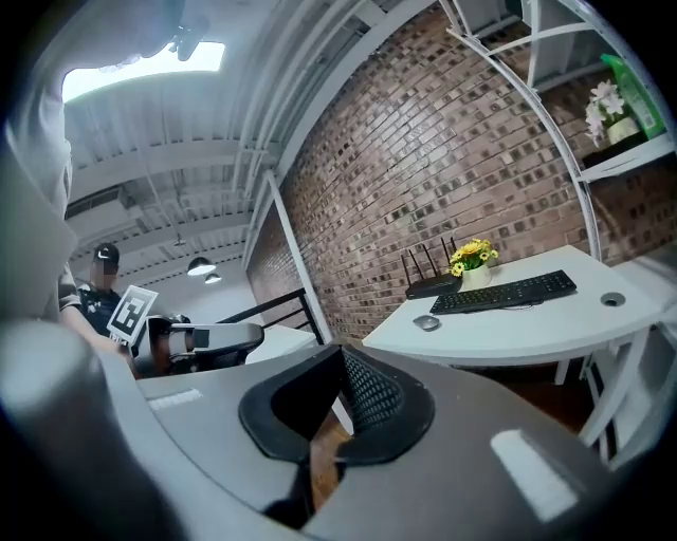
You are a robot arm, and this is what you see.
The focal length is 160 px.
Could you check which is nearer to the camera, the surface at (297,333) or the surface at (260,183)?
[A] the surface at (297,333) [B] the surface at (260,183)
A
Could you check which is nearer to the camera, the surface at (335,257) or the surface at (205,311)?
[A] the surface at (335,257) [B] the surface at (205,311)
A
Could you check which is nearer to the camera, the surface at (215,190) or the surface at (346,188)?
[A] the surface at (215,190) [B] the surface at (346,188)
B
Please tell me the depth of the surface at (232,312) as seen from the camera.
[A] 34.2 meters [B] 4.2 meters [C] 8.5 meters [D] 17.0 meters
B
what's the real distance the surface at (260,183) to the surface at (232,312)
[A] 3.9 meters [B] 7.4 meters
A
